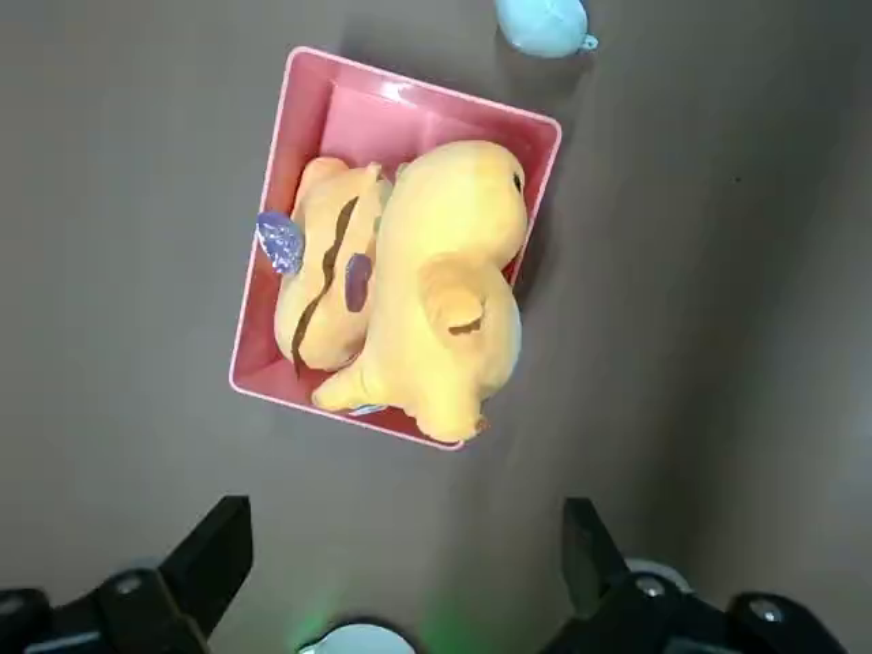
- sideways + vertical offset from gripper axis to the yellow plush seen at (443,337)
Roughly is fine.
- Right by 1 centimeter, then up by 2 centimeters.
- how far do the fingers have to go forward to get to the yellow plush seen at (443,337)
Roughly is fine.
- About 23 centimeters.
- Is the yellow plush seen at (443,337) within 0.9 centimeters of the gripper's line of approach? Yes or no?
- No
